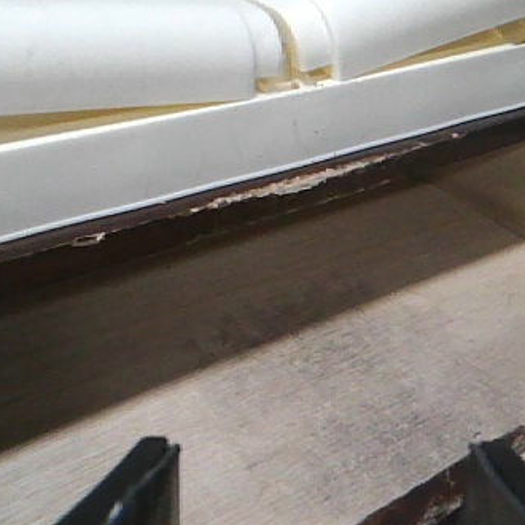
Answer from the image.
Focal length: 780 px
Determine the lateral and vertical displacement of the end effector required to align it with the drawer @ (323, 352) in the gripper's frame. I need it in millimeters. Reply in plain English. The gripper should go 2 millimeters to the right and 78 millimeters down.
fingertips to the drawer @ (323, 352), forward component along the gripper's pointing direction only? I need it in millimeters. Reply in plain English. About 205 millimeters, forward only.
